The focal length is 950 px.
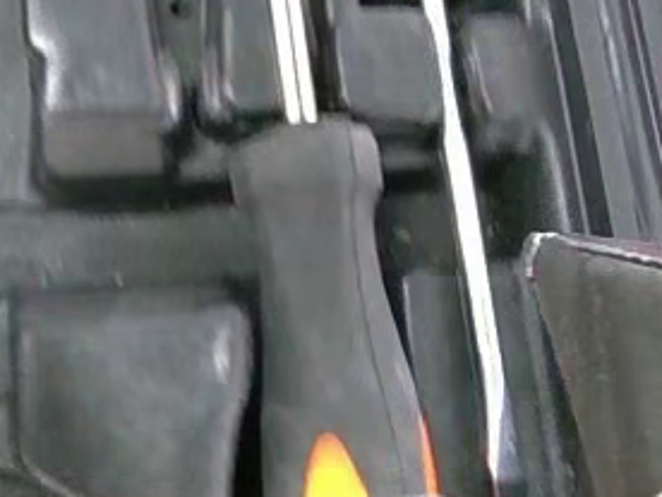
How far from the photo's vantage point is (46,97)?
0.143m

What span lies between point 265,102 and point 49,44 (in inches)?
1.37

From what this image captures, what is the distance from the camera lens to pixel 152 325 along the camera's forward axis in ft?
0.458

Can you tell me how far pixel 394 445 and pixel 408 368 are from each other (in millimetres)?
18

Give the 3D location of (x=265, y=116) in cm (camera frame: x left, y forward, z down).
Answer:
(1.0, 14.9, -2.1)

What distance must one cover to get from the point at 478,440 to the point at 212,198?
57 millimetres

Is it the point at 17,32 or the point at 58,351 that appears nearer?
the point at 58,351

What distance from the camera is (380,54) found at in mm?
155

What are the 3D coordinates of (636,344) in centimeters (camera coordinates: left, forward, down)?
(-2.7, 9.1, 0.9)

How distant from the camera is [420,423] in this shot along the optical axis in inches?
5.53

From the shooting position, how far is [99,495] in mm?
133

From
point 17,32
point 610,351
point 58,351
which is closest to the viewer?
point 610,351

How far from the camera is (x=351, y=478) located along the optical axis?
0.443ft

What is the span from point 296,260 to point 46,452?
0.046m

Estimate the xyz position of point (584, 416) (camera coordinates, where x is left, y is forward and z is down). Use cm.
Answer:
(-2.8, 11.2, 1.9)

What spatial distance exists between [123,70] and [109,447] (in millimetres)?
57

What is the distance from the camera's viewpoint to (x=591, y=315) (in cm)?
10.7

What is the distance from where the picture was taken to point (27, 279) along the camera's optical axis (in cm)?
15.2

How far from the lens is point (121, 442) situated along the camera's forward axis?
0.441ft

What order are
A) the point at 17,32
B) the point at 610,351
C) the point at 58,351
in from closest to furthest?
the point at 610,351, the point at 58,351, the point at 17,32

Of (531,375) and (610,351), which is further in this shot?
(531,375)

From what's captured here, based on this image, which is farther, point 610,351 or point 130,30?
point 130,30

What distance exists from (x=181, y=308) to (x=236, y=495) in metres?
0.028
